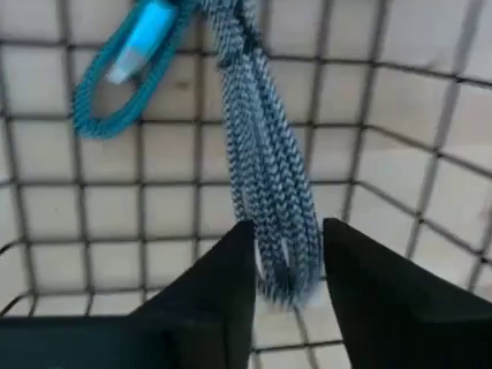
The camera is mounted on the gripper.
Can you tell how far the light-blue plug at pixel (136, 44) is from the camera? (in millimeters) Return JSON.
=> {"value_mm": 127}
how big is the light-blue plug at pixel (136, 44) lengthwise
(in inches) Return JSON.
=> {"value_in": 1.3}
